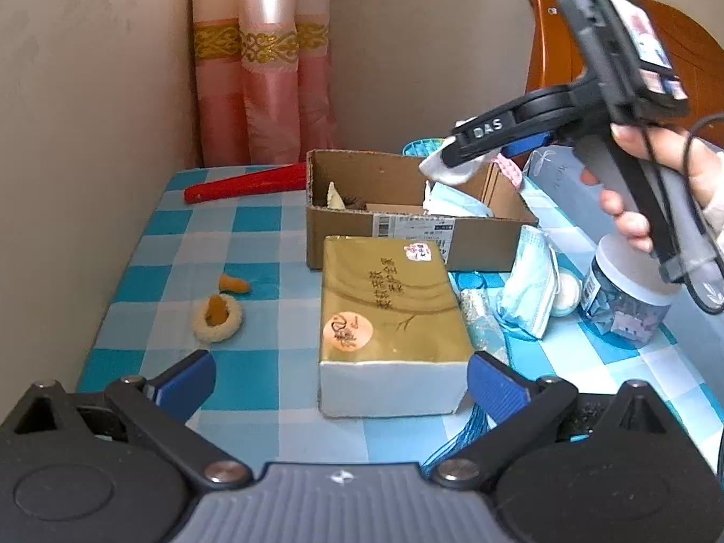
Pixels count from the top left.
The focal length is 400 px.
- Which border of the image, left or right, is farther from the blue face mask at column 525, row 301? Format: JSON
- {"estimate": "left"}
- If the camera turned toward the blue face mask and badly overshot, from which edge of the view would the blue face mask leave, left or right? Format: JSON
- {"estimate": "left"}
